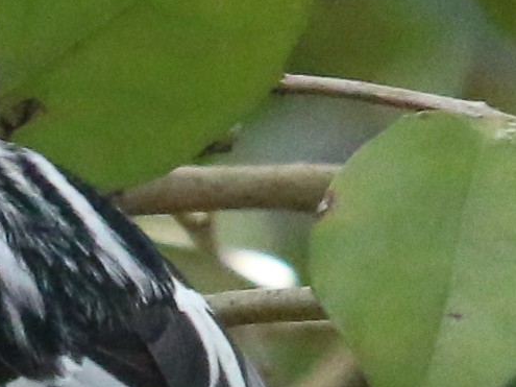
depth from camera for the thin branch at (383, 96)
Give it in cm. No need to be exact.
Its depth is about 35 cm.
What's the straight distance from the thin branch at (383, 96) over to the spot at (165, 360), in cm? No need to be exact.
Somewhere around 4 cm.
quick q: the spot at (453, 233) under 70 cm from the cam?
Yes.
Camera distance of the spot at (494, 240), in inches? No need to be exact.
I'd estimate 13 in.
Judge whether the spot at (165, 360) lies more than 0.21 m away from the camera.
Yes.
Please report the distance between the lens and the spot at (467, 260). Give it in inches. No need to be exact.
13 in or so.
